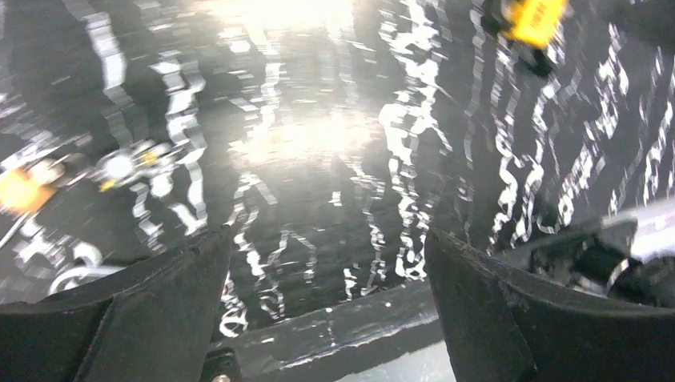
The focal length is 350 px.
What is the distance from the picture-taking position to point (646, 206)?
0.53m

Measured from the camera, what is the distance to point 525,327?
2.89 inches

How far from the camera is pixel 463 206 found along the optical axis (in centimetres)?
40.9

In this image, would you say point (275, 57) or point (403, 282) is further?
point (403, 282)

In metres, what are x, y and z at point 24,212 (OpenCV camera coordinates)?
(-0.240, 0.017, 0.258)

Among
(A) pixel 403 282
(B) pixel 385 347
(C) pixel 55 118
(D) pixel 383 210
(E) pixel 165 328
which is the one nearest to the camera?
(E) pixel 165 328

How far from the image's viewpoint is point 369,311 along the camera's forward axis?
1.379 ft

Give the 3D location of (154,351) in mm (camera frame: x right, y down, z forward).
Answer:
(-46, 41, 86)

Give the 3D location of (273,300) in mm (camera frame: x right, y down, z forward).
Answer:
(-69, 117, 368)

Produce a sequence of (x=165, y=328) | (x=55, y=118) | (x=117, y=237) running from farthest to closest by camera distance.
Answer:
(x=117, y=237) > (x=55, y=118) > (x=165, y=328)

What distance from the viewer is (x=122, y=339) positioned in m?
0.07

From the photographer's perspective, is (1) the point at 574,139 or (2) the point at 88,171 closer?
(2) the point at 88,171

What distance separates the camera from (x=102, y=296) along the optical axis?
0.07 m

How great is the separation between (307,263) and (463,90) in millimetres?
240

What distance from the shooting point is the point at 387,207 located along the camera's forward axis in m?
0.37

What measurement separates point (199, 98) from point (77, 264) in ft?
0.58

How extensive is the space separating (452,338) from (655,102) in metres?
0.53

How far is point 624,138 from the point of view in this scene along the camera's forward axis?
461mm

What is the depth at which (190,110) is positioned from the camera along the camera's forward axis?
0.28 metres

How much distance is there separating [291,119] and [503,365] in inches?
10.21

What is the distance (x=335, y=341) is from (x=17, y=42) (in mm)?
403

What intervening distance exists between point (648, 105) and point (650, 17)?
0.11 metres

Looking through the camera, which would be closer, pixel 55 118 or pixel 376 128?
pixel 55 118
